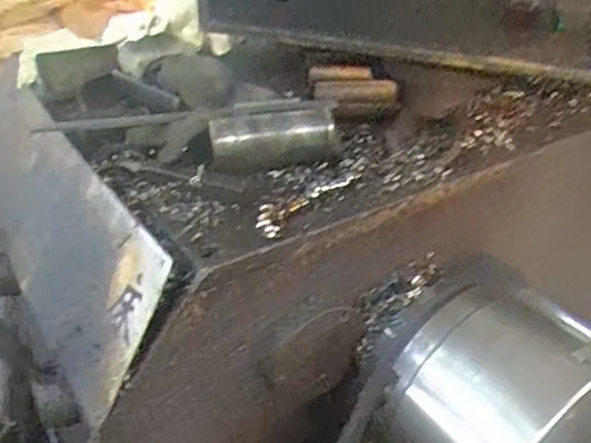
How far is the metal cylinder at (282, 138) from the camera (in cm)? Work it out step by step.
Edges: (211, 148), (337, 133)
Physical size ≈ 11.5 cm
Apparent size = sqrt((337 - 211)^2 + (148 - 133)^2) = 127 px
Focal length ≈ 590 px
Depth = focal length * physical size / apparent size = 590 * 11.5 / 127 = 53.4 cm
